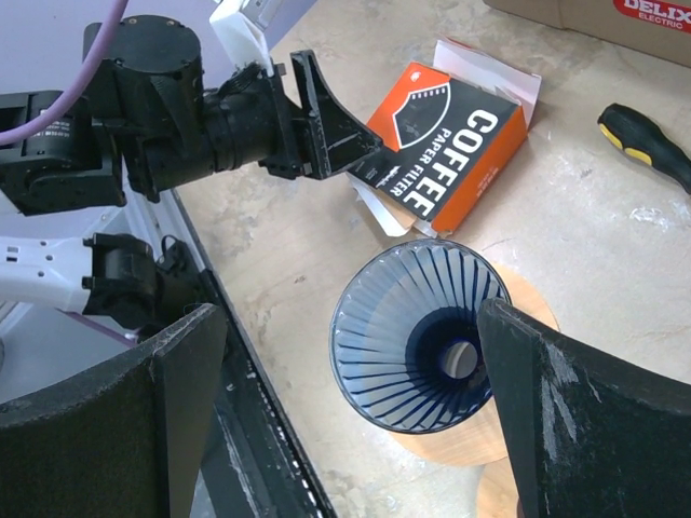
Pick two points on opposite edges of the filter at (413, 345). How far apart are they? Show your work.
Real size ≈ 9.5 cm
Edge pixels: (396, 431), (435, 239)
Size in the image = √((435 - 396)² + (431 - 239)²) = 196 px
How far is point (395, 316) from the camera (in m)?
0.28
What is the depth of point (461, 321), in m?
0.28
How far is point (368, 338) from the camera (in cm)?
26.3
